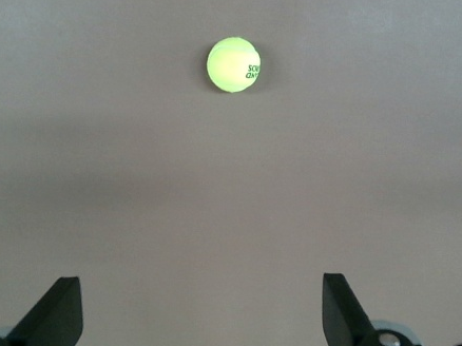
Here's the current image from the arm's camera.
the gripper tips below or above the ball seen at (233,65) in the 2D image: below
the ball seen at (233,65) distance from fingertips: 366 mm
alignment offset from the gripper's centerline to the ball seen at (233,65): right by 14 mm, up by 111 mm
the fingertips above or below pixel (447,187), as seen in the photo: below
